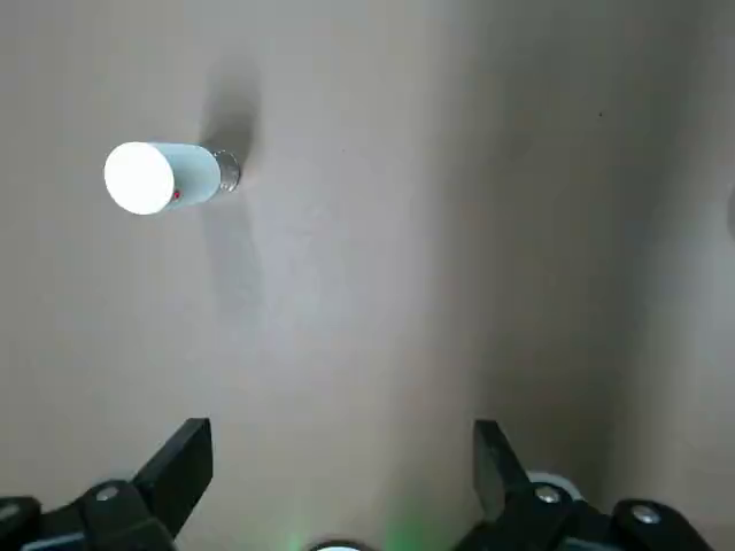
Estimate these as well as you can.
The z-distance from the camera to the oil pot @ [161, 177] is 36.9 centimeters.
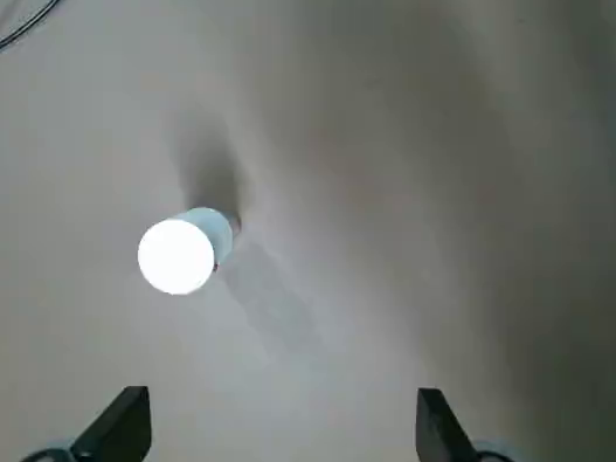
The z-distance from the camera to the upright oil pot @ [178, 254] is 35.5 centimeters.
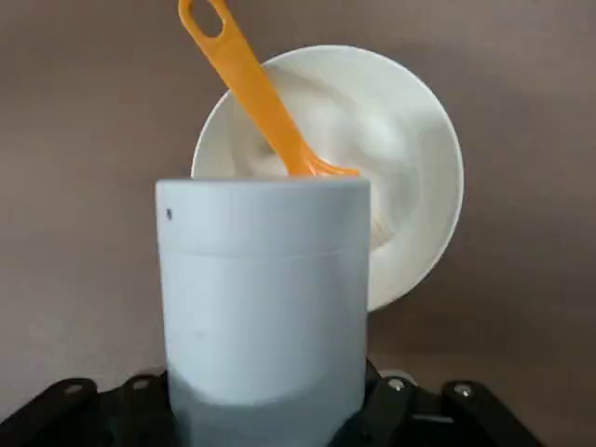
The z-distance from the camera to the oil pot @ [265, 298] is 7.8 centimeters.
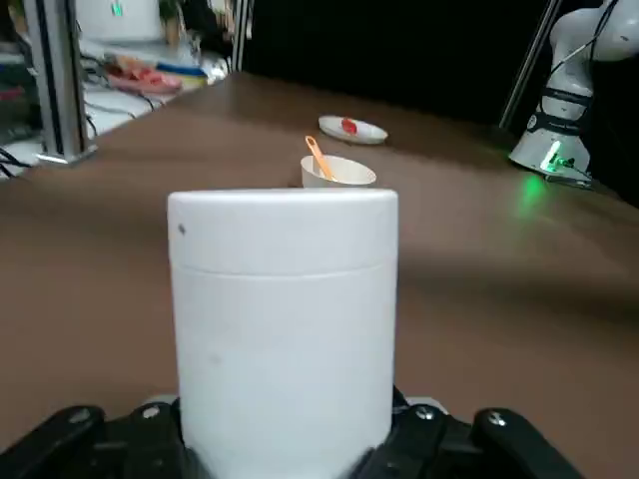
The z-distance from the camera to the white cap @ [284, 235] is 7.5 centimeters.
